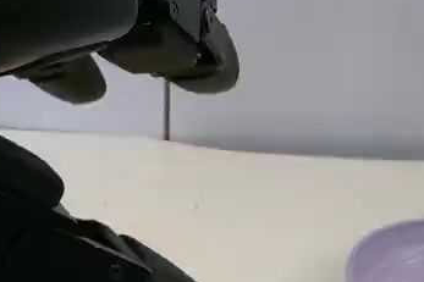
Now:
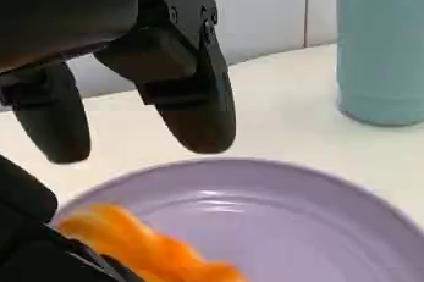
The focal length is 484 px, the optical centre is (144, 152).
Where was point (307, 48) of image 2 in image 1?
out of view
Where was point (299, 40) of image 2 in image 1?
out of view
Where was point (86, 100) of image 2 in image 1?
[329, 162]
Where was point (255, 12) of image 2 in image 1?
out of view
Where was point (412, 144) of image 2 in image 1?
out of view
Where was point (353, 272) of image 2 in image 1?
out of view
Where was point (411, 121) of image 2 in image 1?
out of view
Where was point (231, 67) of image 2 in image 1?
out of view
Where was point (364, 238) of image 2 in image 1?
out of view
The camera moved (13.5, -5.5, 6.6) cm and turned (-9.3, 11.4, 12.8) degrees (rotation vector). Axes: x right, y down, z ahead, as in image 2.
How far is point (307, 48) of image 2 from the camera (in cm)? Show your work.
Same point in image 1: out of view, so can't triangulate
Estimated depth ≈ 48.7 cm
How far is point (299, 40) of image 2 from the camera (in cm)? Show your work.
Same point in image 1: out of view, so can't triangulate
Estimated depth ≈ 48.8 cm
